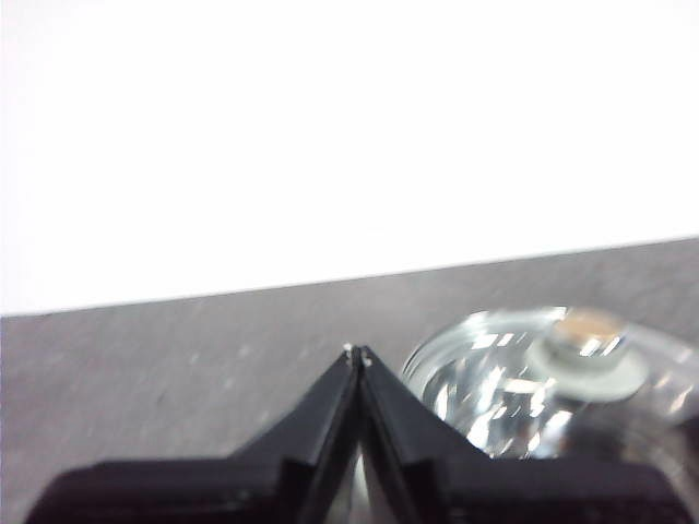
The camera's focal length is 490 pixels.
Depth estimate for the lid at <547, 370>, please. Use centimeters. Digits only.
31.5
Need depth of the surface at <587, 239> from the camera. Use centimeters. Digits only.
95.3
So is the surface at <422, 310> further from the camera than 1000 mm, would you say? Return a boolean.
false
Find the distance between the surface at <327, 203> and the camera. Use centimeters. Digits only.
82.6
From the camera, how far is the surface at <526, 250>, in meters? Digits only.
0.938
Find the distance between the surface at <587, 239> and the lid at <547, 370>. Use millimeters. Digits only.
722
